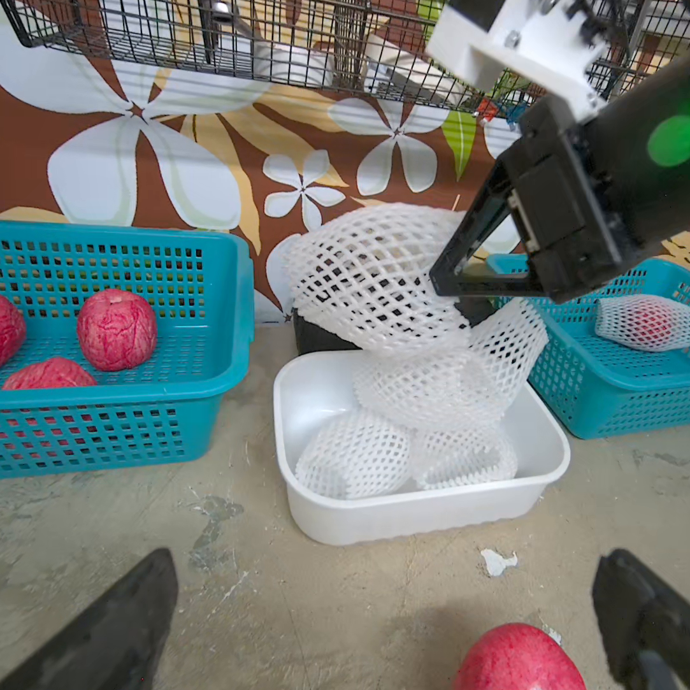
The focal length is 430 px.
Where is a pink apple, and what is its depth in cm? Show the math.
Position in the image: (517, 678)
Edges: (458, 671), (578, 671)
Size in pixels = 578 − 458 = 120 px
Actual size ≈ 6.3 cm
Distance = focal length × actual size / size in pixels = 430 × 6.3 / 120 = 22.6 cm
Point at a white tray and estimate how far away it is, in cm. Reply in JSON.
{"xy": [313, 387], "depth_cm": 41.3}
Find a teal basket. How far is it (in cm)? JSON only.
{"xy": [611, 389], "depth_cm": 40.8}
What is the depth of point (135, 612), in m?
0.079
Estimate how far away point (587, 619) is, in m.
0.317
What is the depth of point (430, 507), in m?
0.313
